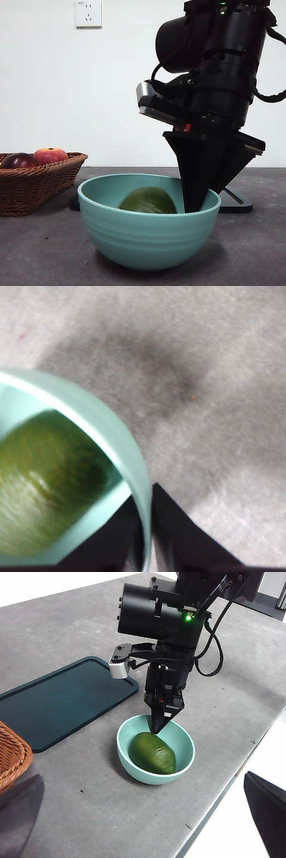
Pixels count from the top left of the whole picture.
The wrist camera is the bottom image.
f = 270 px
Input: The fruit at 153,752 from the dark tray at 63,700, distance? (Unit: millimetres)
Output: About 228mm.
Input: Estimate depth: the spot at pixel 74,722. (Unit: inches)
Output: About 19in.
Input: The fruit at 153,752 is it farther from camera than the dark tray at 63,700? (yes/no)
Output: No.
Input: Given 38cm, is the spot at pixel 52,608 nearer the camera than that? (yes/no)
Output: No.
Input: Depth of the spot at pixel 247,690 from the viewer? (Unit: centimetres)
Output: About 62cm.
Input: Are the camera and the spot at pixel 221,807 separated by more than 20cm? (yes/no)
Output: Yes.
